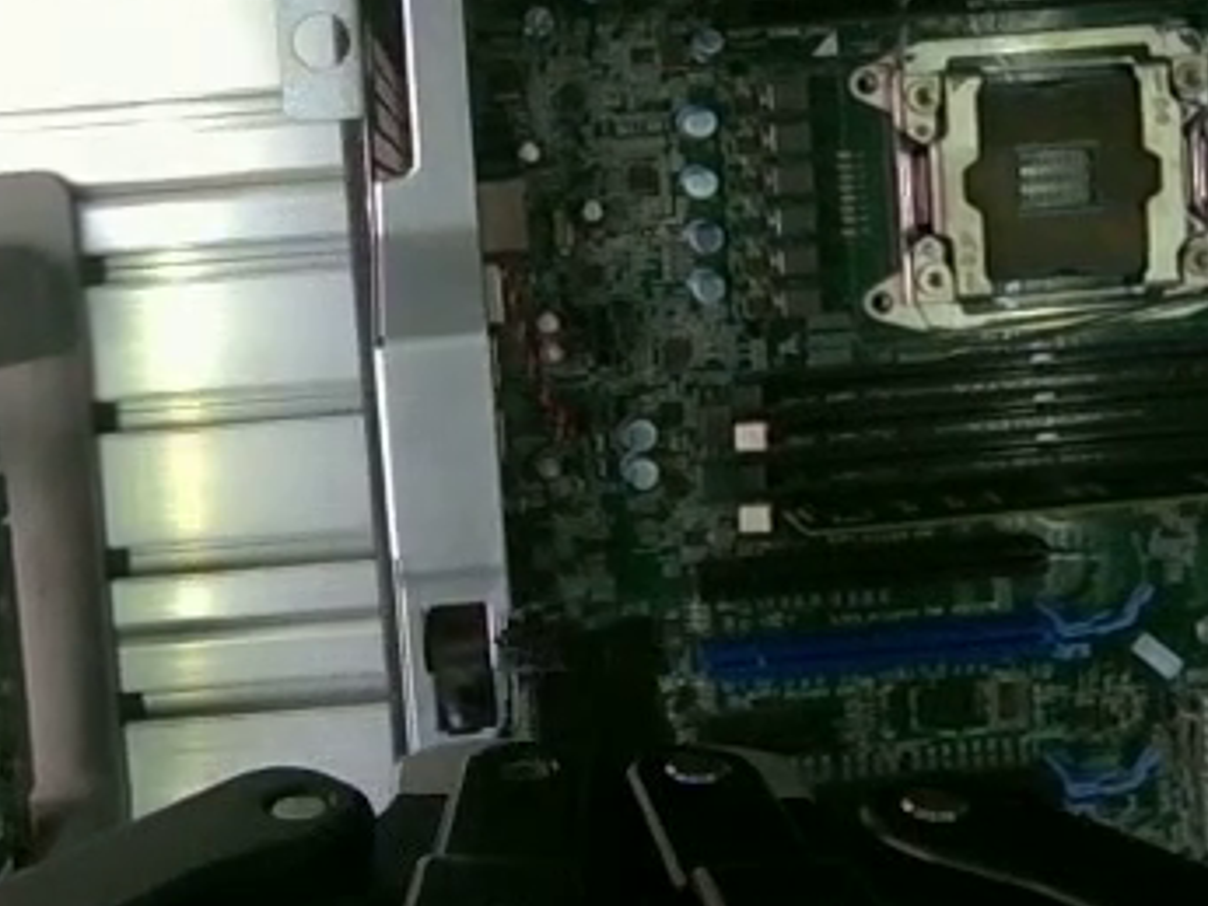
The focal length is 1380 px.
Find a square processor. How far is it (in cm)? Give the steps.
Pixel: (1055, 155)
Endpoints: (1044, 31), (1062, 317)
Apparent size = sqrt((1062 - 1044)**2 + (317 - 31)**2) = 287 px
Real size ~ 7.3 cm
Depth = focal length * real size / apparent size = 1380 * 7.3 / 287 = 35.1 cm
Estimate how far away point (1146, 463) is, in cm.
35.2
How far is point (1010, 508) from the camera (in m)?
0.351
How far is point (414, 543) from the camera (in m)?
0.203
